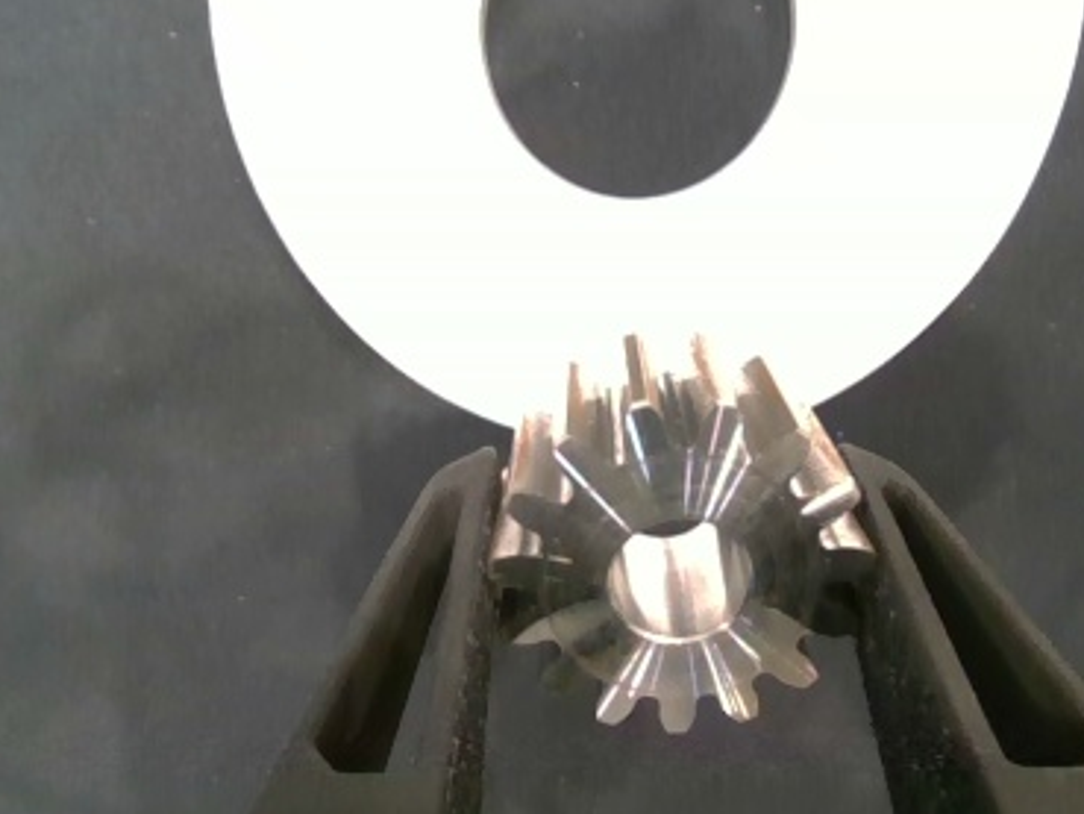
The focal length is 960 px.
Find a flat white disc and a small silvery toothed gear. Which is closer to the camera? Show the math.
Flat white disc: pixel (327, 198), depth: about 16.4 cm
Small silvery toothed gear: pixel (656, 583), depth: about 10.7 cm
Comparison: 10.7 < 16.4
Answer: small silvery toothed gear
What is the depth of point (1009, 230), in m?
0.164
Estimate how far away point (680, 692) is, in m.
0.112
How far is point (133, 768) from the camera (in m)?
0.219
